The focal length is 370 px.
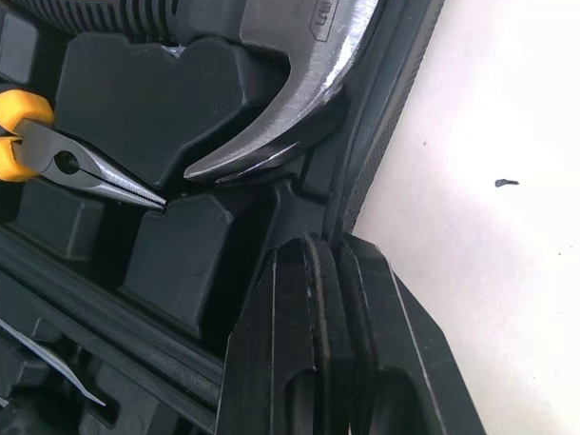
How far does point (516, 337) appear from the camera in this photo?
0.103 metres

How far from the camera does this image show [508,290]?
4.09 inches

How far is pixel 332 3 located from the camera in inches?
3.42

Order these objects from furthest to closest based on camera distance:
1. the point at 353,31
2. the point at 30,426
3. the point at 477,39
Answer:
the point at 30,426 > the point at 477,39 > the point at 353,31

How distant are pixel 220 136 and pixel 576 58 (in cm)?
10.0

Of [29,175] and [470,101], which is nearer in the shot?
[470,101]

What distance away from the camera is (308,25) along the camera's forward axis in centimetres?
9.1

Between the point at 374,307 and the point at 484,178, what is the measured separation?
2.56 inches

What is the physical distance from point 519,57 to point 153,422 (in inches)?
6.10

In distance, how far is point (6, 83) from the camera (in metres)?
0.149

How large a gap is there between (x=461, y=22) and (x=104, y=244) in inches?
5.41

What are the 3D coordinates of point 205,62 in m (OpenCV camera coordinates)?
(-0.024, -0.044, 0.106)

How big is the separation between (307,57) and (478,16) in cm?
5.8

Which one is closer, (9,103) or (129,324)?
(129,324)

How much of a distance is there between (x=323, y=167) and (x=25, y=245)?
0.112m

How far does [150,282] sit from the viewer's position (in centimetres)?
11.3

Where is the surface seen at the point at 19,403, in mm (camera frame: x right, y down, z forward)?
(-102, 70, 139)

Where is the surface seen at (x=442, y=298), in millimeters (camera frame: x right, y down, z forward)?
(45, 24, 110)

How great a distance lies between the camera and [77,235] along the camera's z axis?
0.129 meters

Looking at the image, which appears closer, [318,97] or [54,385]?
[318,97]

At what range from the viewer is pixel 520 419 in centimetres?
10.1

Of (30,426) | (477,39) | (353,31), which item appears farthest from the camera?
(30,426)

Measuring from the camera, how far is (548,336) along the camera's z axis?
0.329ft
